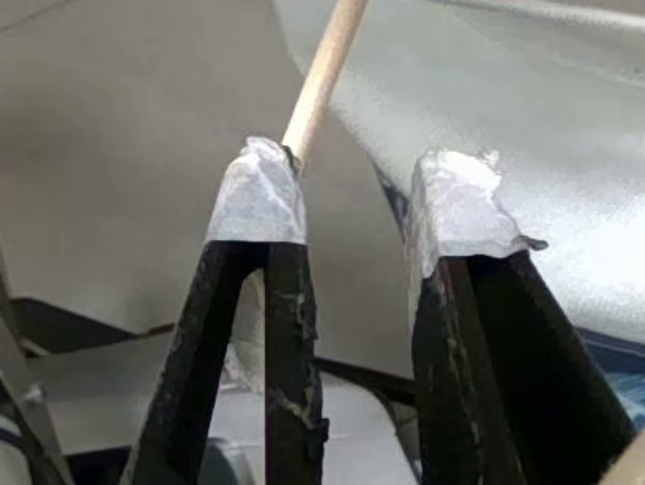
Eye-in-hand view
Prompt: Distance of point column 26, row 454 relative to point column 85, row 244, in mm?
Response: 600 mm

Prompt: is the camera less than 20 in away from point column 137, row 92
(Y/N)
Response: N.

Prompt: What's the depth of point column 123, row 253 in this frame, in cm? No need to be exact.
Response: The depth is 99 cm.

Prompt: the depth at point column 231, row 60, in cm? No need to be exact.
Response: Roughly 107 cm from the viewpoint.

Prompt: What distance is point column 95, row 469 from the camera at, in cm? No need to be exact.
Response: About 65 cm from the camera.

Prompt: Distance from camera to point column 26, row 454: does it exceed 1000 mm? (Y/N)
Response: N.

